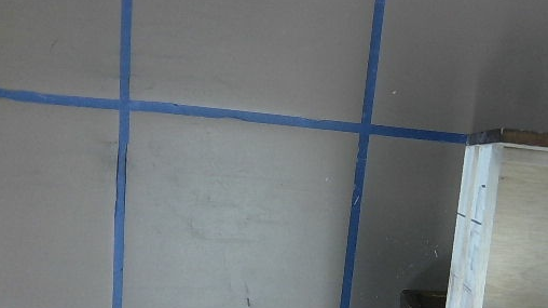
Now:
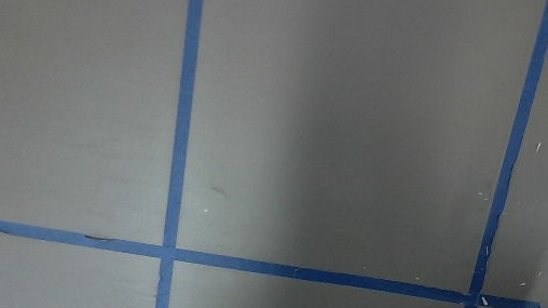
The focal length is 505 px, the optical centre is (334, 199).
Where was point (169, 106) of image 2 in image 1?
[368, 12]
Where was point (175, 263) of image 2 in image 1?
[370, 136]
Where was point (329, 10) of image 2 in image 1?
out of view
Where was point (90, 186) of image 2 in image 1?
[307, 78]
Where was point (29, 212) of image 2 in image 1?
[261, 102]
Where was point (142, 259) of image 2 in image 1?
[345, 135]
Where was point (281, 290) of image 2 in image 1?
[451, 153]
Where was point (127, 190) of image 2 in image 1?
[336, 80]
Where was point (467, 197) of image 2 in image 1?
out of view
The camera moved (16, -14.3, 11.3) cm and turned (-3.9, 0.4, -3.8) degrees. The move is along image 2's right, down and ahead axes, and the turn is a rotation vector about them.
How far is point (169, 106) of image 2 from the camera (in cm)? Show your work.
Same point in image 1: (368, 12)
Lens distortion: small
With the camera's turn undone = (368, 12) rotated by (3.9, -0.4, 3.8) degrees = (379, -25)
Disparity in x = 379 - 169 = 210 px
Pixels from centre = 379 - 334 = 45 px
Depth = (focal length * move right - pixels from centre * move ahead) / disparity = (505 * 16 - 45 * 11.3) / 210 = (8080 - 508.5) / 210 = 7571.5 / 210 = 36.1 cm
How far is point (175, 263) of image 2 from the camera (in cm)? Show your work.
Same point in image 1: (370, 136)
Lens distortion: small
With the camera's turn undone = (370, 136) rotated by (3.9, -0.4, 3.8) degrees = (372, 103)
Disparity in x = 372 - 175 = 197 px
Pixels from centre = 372 - 334 = 38 px
Depth = (focal length * move right - pixels from centre * move ahead) / disparity = (505 * 16 - 38 * 11.3) / 197 = (8080 - 429.4) / 197 = 7650.6 / 197 = 38.8 cm
